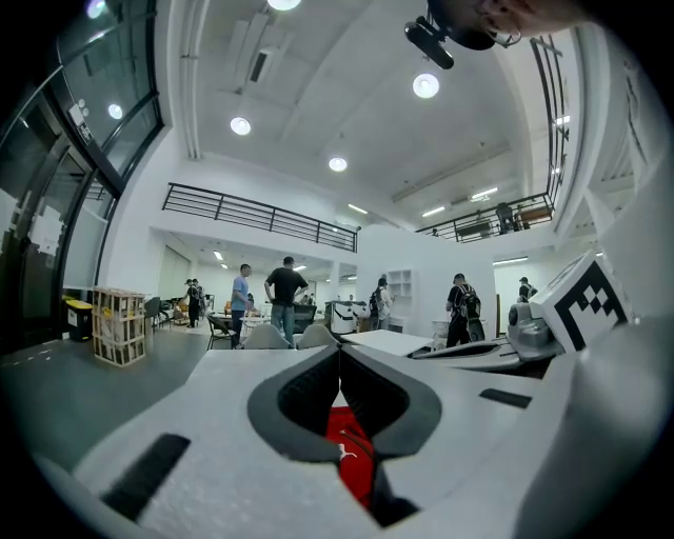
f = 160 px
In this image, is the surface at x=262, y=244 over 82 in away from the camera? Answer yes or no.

yes

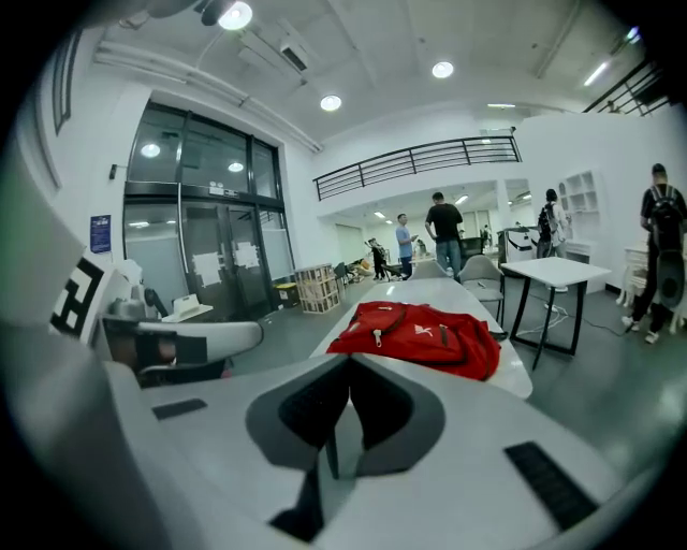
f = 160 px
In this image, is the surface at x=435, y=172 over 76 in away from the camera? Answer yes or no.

yes

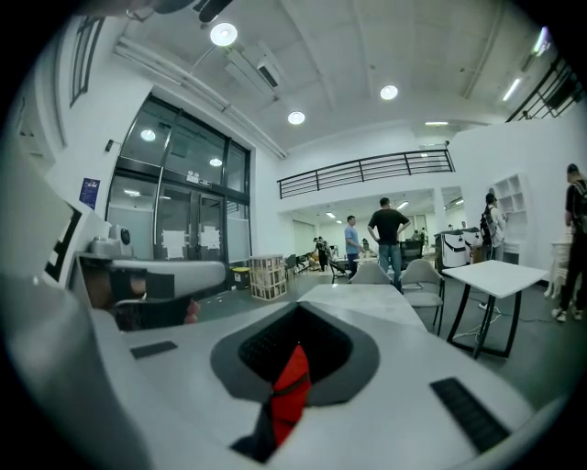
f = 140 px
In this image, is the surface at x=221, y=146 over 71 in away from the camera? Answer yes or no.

yes

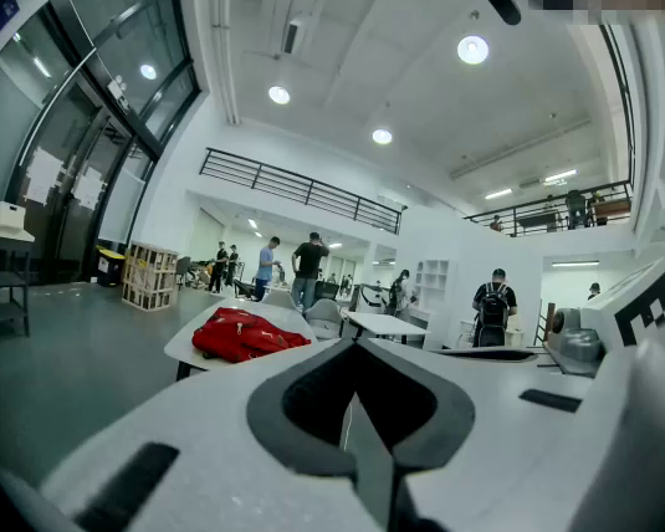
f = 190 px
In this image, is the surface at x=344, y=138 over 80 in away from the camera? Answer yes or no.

yes

